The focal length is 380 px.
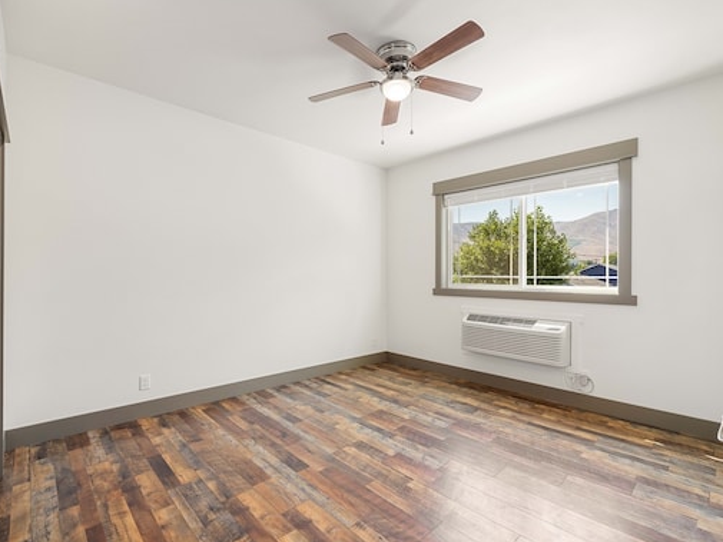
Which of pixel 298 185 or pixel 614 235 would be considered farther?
pixel 298 185

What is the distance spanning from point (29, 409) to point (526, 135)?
15.2 ft

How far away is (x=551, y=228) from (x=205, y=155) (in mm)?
3350

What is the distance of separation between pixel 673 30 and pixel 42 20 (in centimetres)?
365

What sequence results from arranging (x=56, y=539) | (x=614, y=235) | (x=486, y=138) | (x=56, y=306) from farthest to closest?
(x=486, y=138) > (x=614, y=235) > (x=56, y=306) > (x=56, y=539)

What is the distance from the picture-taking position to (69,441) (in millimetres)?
2550

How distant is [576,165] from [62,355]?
4.37m

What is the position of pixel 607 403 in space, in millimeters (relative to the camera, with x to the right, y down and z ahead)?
(2067, 1122, 3168)

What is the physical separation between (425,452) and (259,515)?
45.1 inches

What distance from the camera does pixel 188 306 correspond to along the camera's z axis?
128 inches

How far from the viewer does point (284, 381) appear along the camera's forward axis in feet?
12.9

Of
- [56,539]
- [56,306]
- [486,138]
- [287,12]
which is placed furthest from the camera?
[486,138]

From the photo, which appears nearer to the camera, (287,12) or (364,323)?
(287,12)

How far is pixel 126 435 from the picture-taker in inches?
105

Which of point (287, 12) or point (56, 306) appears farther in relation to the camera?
point (56, 306)

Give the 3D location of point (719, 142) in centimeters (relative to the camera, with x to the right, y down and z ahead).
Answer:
(254, -91, 272)

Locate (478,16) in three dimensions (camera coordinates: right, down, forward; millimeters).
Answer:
(655, -1424, 2134)

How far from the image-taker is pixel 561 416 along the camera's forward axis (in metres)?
3.13

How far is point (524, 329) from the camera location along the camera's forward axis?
359cm

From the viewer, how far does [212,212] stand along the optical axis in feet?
11.2

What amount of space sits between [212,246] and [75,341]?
1.26m

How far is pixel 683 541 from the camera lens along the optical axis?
169cm

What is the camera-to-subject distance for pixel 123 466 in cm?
224
